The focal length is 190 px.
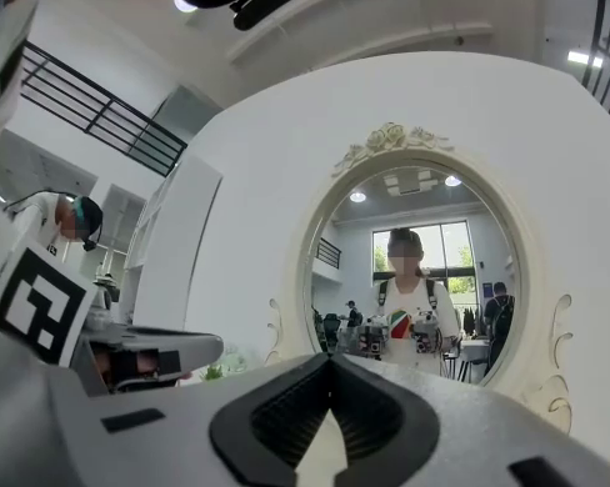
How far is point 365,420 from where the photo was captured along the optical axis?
0.200 feet

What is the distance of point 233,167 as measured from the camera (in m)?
1.090

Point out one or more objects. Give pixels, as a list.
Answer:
- mirror (428, 285)

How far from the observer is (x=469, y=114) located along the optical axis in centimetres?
34.3

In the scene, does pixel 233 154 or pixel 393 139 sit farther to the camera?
pixel 233 154

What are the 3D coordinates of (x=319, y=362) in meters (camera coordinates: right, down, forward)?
(0.007, 0.064, 0.090)

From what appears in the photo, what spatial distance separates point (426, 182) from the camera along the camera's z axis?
1.294ft

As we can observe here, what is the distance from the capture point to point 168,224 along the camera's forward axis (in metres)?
0.866

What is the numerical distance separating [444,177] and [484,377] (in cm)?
43.0

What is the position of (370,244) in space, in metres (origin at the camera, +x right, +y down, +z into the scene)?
(0.155, 0.000, 0.430)

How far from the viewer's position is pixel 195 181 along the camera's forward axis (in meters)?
1.017

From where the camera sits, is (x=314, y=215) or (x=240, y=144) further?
(x=240, y=144)

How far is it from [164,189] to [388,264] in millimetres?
1337

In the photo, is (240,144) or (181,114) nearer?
(240,144)

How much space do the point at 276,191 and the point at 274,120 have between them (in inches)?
24.75

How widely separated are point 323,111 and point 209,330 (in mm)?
1007

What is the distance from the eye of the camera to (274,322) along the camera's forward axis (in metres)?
0.447

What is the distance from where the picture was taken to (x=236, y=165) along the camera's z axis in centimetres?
106.2
